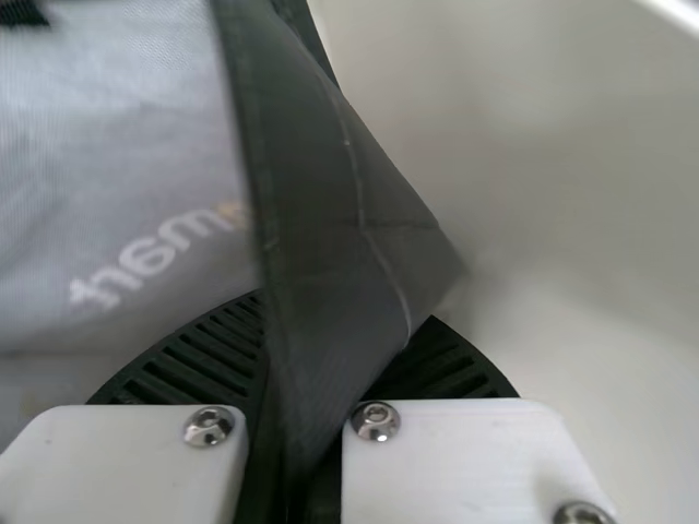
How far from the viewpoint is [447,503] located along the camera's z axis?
0.057 m

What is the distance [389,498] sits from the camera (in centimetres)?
5.7
